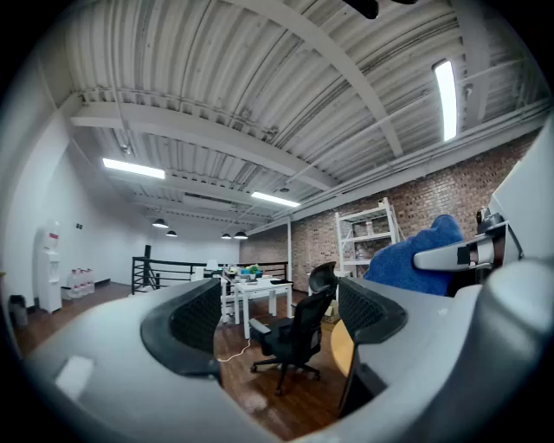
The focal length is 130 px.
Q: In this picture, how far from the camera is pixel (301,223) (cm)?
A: roughly 429.7 cm
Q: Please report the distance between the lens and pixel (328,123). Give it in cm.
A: roughly 161.5 cm
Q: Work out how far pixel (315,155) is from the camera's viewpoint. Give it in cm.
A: roughly 230.8 cm
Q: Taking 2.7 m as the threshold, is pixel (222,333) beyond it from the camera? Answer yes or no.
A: no
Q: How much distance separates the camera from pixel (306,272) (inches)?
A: roughly 147.6 in
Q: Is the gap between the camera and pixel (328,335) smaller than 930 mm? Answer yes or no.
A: no
